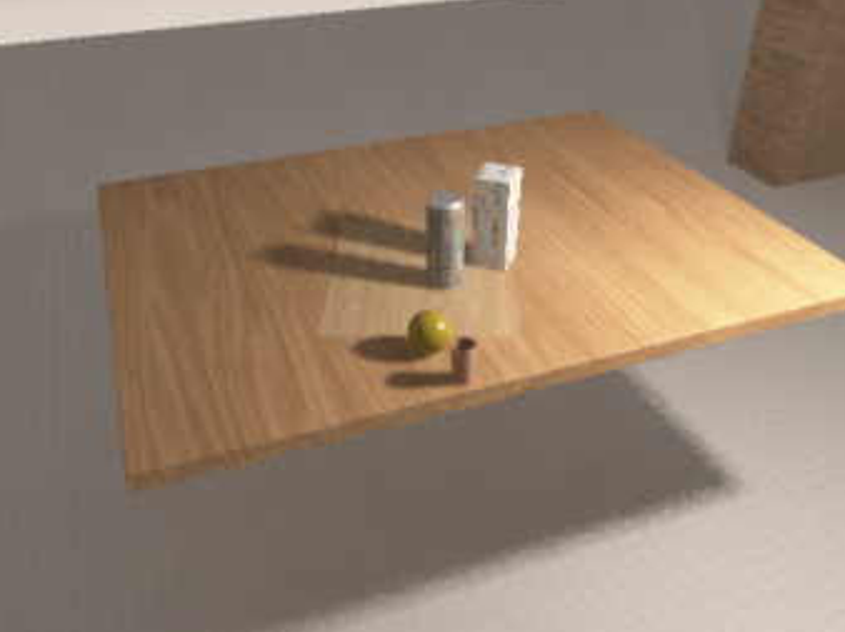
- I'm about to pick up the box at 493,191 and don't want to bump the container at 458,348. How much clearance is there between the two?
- 25 centimeters
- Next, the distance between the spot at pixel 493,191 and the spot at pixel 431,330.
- 26 centimeters
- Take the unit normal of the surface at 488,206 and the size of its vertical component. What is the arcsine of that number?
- 0°
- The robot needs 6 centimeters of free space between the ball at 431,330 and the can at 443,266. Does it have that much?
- Yep
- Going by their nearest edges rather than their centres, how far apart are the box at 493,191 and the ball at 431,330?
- 19 centimeters
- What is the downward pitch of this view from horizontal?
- 34°
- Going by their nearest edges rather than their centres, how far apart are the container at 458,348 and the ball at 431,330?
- 3 centimeters
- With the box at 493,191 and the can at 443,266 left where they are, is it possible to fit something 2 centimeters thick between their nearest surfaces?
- Yep
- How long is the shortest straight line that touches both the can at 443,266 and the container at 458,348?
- 19 centimeters
